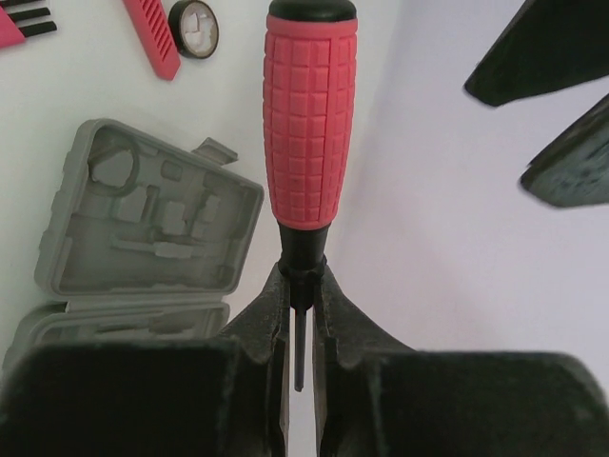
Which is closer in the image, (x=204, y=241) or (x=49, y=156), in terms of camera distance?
(x=49, y=156)

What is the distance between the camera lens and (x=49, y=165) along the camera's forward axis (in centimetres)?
23.1

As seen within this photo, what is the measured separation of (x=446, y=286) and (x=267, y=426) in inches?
22.92

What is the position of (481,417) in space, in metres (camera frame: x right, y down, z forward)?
(0.014, 0.016, 0.030)

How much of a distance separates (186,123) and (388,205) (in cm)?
41.8

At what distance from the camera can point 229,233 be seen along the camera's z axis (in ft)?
1.298

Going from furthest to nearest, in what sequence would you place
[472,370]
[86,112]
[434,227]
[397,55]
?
[397,55]
[434,227]
[86,112]
[472,370]

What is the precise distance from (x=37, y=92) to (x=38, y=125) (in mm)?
19

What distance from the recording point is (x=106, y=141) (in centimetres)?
25.0

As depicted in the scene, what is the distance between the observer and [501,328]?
55.5 cm

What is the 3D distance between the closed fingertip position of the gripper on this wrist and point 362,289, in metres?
0.517

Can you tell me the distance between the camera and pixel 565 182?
0.078 metres

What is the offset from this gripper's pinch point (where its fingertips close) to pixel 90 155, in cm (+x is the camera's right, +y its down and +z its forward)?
(-14.2, -6.5, 9.5)

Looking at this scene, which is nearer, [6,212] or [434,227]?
[6,212]

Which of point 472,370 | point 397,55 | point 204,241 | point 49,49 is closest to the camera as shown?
point 472,370

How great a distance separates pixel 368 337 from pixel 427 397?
47 mm

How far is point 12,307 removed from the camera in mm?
233

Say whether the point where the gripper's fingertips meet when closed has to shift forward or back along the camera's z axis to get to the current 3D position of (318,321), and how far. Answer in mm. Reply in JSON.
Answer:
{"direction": "back", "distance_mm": 50}

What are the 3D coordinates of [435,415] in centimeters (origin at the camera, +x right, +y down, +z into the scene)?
(1.1, 1.6, 3.1)

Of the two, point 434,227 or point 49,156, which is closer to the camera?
point 49,156

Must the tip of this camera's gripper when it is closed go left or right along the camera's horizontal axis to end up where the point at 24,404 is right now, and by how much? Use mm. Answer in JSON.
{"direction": "left", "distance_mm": 22}

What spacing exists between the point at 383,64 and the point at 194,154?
0.500 meters

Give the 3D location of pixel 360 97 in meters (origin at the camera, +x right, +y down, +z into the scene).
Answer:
(0.088, -0.218, 0.619)

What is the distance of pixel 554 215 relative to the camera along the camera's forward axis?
1.798 feet

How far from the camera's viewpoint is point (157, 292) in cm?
31.4

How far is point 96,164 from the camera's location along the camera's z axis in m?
0.245

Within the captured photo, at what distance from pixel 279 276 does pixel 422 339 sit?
0.538 metres
